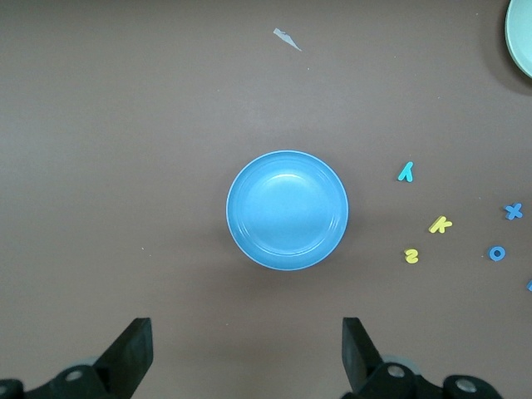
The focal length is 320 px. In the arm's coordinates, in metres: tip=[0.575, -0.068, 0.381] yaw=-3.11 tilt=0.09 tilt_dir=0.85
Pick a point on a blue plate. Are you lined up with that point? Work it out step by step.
Blue plate: at (287, 211)
Spot straight below the gripper: (277, 204)
Gap right in the picture ≈ 0.017 m
Gap up in the picture ≈ -0.012 m
Picture right, in the arm's axes = (cos(yaw), sin(yaw)) = (cos(-3.11), sin(-3.11)) = (-1.000, -0.032)
Picture up, in the arm's axes = (-sin(yaw), cos(yaw)) = (0.032, -1.000)
Move = gap right × picture right + gap up × picture up = 0.017 × (-1.000, -0.032) + (-0.012) × (0.032, -1.000) = (-0.017, 0.011) m
Goal = tip + move = (0.575, -0.068) + (-0.017, 0.011) = (0.558, -0.057) m
Distance to move = √((-0.017)² + 0.011²) = 0.02025 m
Lined up (within 0.02 m)? 0.02025 ≥ 0.02, so no
